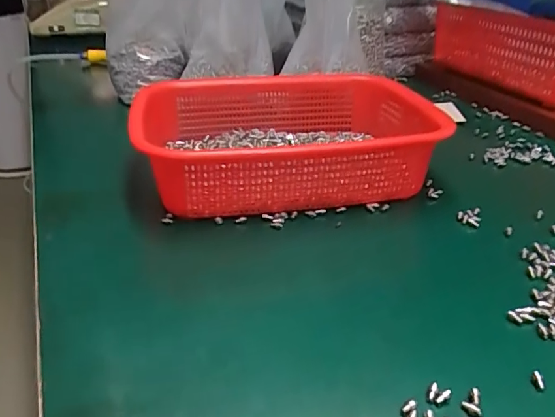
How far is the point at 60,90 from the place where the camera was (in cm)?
100.8

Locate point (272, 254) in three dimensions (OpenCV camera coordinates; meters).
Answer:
(-0.004, 0.040, 0.415)

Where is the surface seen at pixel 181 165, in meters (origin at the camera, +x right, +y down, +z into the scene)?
(-0.075, -0.034, 0.370)

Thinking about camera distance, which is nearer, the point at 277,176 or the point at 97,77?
the point at 277,176

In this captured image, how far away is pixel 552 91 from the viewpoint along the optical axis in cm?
59.4

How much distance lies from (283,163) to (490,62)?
0.43m

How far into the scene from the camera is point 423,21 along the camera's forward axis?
774 millimetres

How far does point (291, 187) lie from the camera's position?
1.321 ft

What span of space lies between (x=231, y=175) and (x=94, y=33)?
0.89 meters

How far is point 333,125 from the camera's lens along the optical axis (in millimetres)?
586

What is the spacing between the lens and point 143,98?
0.50 metres

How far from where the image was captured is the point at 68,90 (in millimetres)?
1004

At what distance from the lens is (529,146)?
564 millimetres

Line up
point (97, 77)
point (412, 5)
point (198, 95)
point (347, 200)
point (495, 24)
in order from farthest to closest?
1. point (97, 77)
2. point (412, 5)
3. point (495, 24)
4. point (198, 95)
5. point (347, 200)

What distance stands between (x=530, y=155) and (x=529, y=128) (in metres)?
0.09

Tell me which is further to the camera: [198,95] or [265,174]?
[198,95]

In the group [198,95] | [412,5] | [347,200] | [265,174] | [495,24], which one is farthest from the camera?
[412,5]

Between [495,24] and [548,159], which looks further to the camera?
[495,24]

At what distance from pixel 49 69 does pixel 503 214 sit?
922 millimetres

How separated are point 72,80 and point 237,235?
752 millimetres

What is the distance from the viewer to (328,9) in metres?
0.54

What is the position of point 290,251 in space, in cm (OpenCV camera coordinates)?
(1.1, 3.8, 41.7)

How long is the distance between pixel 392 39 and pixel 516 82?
21.5 centimetres
